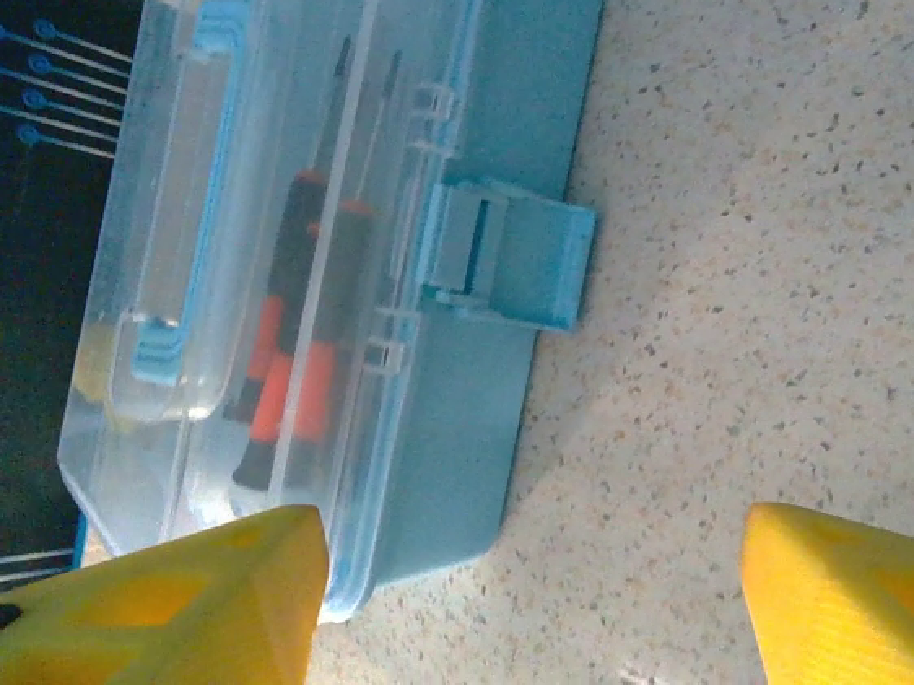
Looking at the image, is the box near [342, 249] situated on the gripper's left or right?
From what I can see, left.
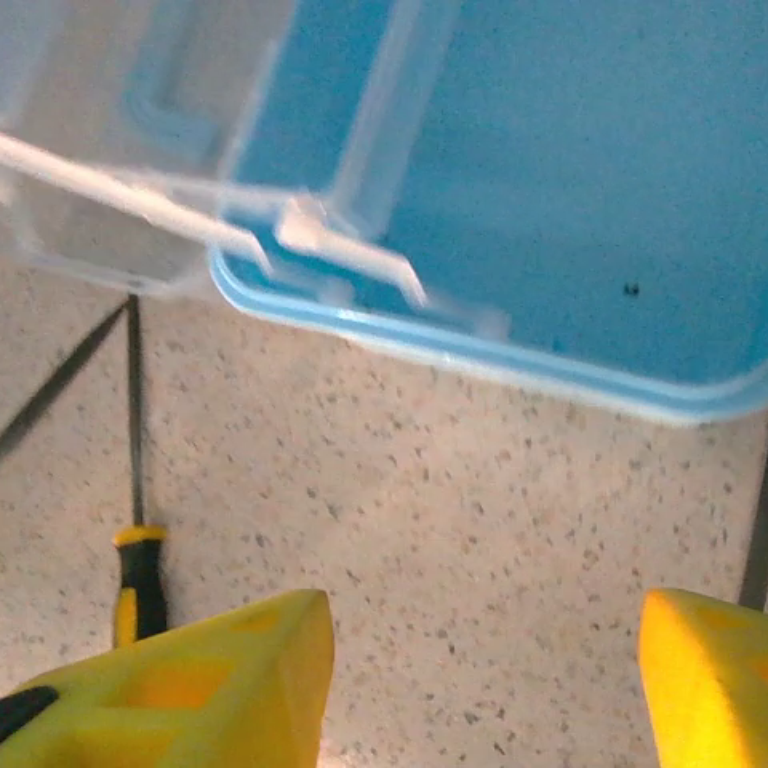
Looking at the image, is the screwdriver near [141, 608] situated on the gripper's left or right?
From what I can see, left.
